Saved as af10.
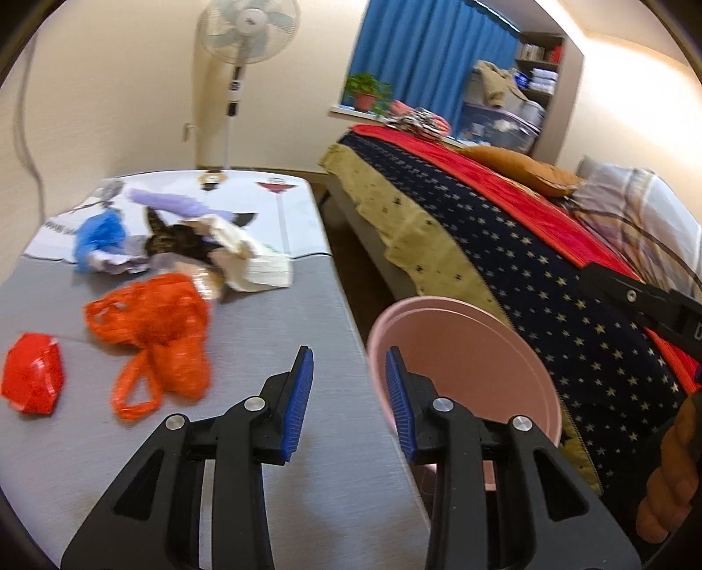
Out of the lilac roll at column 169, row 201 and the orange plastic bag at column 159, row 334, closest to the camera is the orange plastic bag.
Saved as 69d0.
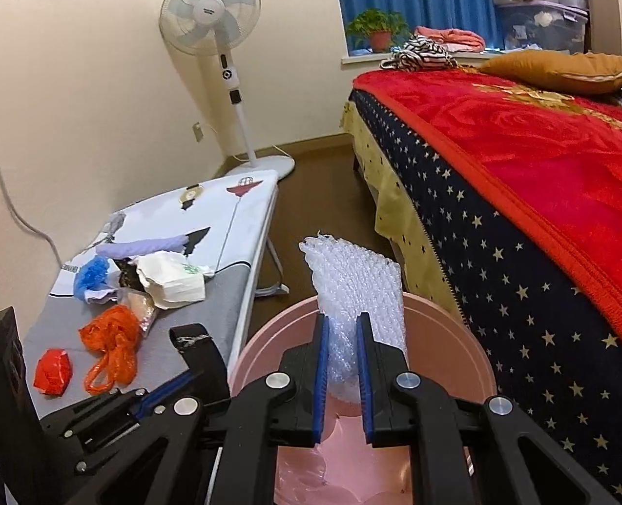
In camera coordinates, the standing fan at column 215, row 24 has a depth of 94.7 cm.
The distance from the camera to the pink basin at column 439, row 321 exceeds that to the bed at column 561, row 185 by 11.0 cm.
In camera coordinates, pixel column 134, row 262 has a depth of 35.4 cm.
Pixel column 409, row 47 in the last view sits 74.4 cm from the camera.
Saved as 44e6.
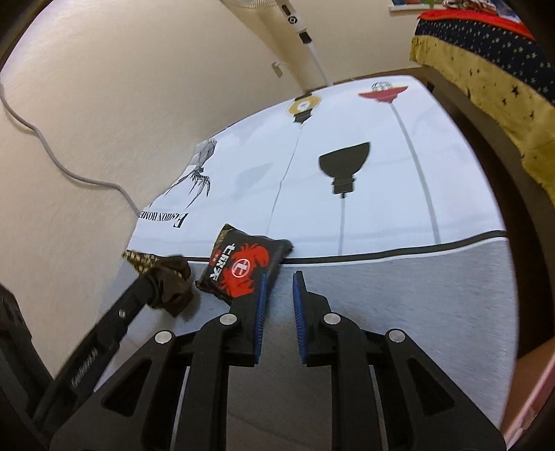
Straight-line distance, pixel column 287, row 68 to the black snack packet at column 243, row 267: 130.3 cm.
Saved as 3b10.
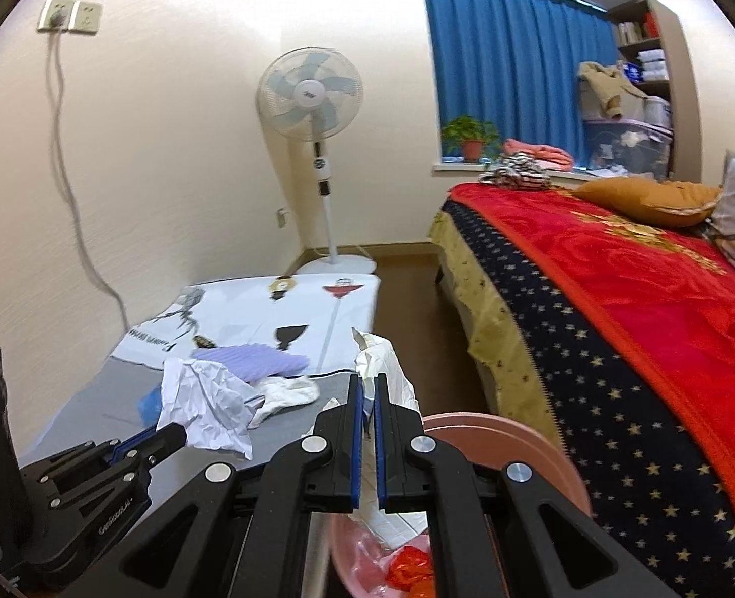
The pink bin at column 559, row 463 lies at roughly 24.6 cm from the camera.
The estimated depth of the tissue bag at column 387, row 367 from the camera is 14.0 cm.
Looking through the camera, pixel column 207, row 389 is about 20.0 cm away.
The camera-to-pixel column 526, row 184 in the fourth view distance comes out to 83.4 cm.
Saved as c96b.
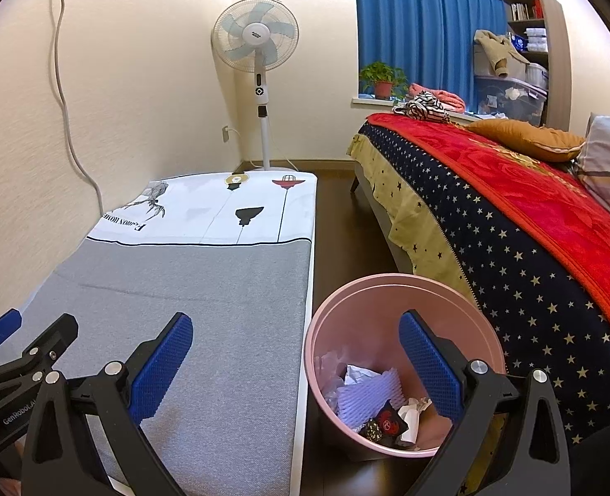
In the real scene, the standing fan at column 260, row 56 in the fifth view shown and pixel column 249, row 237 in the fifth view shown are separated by 116.9 cm, point to point.
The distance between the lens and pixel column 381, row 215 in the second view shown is 55.7 cm.
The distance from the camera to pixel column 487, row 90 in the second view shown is 48.4 cm.
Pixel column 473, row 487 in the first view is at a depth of 4.4 cm.
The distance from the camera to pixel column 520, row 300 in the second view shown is 17.3 cm.
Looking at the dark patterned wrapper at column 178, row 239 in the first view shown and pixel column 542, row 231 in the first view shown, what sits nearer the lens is the dark patterned wrapper at column 178, row 239 in the first view shown.
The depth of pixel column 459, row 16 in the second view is 150.7 cm.
